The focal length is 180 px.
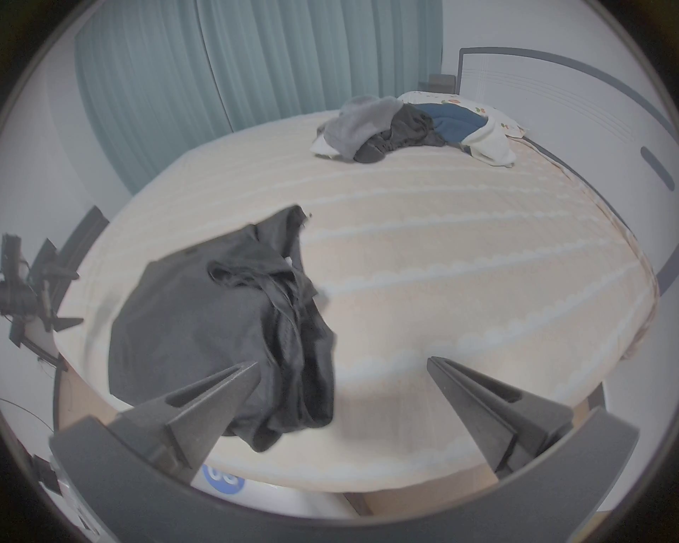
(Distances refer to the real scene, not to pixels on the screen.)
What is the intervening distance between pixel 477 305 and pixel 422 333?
6.3cm

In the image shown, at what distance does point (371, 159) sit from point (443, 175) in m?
0.140

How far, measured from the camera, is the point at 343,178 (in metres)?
0.298

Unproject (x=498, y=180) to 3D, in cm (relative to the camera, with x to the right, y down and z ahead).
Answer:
(32.3, -18.6, 27.2)

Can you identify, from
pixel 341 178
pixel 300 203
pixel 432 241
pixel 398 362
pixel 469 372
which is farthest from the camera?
pixel 341 178

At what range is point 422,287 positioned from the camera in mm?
163

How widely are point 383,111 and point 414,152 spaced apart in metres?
0.116

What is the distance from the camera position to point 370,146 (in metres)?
0.307

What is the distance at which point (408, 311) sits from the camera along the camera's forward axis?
15.1 cm

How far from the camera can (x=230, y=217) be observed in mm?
273

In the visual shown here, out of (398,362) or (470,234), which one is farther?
(470,234)

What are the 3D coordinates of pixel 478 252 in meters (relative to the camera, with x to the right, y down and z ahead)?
(0.159, -0.022, 0.178)

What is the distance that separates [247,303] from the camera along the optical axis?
14.6 cm

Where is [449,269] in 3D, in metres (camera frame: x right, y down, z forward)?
(0.112, -0.003, 0.170)

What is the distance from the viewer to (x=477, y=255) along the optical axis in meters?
0.176

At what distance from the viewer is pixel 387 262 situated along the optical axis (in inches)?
7.26

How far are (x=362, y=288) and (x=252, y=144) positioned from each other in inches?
29.51

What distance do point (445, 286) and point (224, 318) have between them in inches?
8.05

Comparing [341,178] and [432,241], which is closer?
[432,241]

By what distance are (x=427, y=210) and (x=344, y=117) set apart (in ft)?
0.776

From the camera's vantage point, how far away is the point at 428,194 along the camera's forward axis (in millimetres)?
250

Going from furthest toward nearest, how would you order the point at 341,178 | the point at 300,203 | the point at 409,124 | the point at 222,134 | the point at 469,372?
the point at 222,134, the point at 409,124, the point at 341,178, the point at 300,203, the point at 469,372

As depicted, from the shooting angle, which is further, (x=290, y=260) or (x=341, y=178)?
(x=341, y=178)
